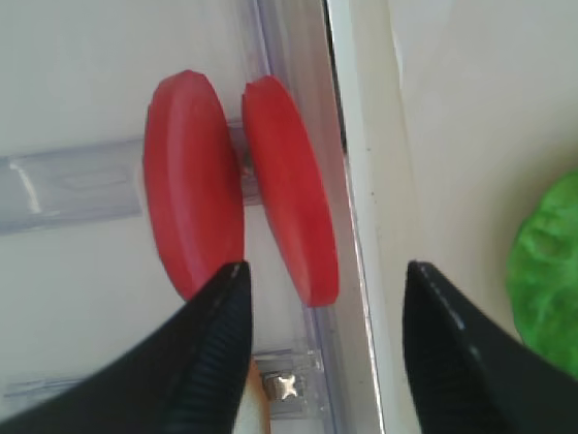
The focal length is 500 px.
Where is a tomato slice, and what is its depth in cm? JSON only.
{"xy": [288, 175], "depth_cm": 13.8}
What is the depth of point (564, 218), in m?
0.202
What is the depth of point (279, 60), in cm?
20.5
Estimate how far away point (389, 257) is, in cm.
23.0
